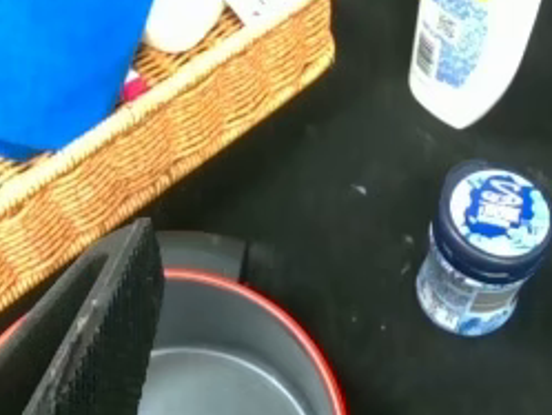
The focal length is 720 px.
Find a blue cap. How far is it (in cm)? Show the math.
Position in the image: (493, 227)
Endpoints: (440, 207), (548, 243)
Size in the image = sqrt((548 - 440)^2 + (243 - 207)^2) = 114 px
Actual size ≈ 4.4 cm
Distance from the camera = focal length * actual size / size in the image = 720 * 4.4 / 114 = 27.8 cm
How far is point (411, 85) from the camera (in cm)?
40.8
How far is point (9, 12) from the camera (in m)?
0.35
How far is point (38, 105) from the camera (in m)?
0.34
